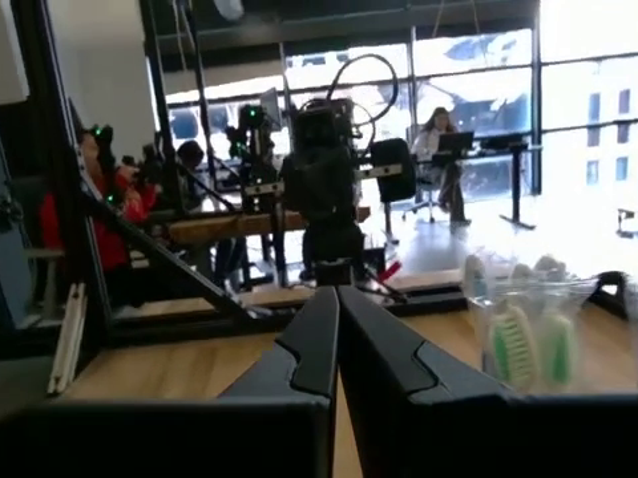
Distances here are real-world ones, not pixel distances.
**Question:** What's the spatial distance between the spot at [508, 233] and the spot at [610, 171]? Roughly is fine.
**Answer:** 166 centimetres

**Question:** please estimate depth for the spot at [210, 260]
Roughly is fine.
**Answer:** 170 centimetres

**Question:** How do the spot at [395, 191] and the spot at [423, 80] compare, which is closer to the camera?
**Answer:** The spot at [395, 191]

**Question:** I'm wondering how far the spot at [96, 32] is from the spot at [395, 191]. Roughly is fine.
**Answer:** 377 centimetres

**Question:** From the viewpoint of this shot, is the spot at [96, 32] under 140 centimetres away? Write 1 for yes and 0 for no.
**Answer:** 0

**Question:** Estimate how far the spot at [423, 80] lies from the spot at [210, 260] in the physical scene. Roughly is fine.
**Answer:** 339 centimetres

